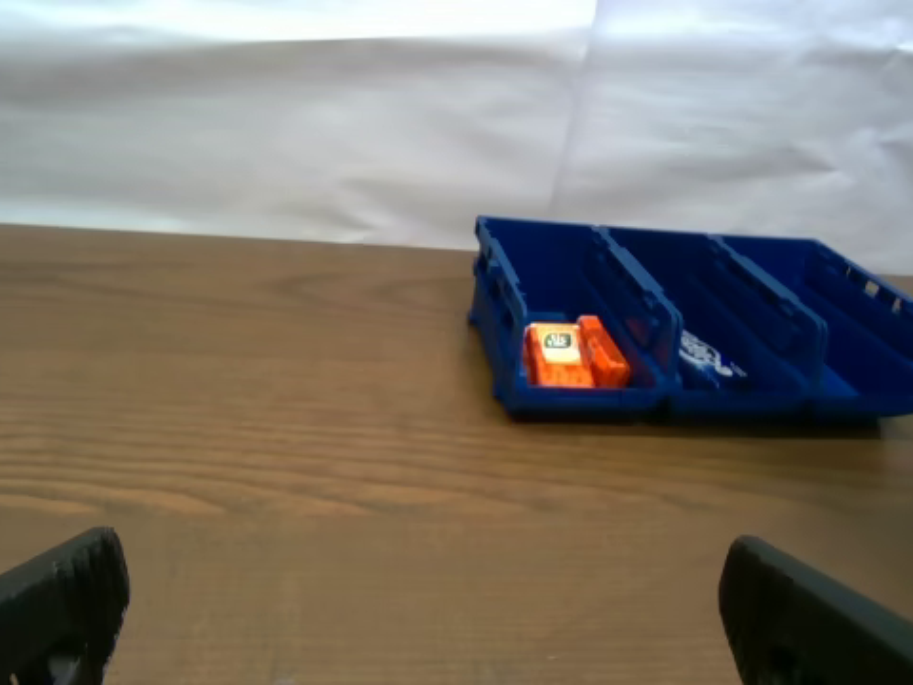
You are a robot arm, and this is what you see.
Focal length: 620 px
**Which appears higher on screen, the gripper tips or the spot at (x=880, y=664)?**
The gripper tips

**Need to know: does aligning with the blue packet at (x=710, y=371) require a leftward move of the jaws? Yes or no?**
No

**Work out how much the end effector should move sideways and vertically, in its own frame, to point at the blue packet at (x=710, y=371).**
Right: 0.186 m, down: 0.131 m

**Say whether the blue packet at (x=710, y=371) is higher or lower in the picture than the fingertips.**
Higher

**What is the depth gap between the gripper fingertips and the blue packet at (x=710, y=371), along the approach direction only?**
Approximately 0.310 m

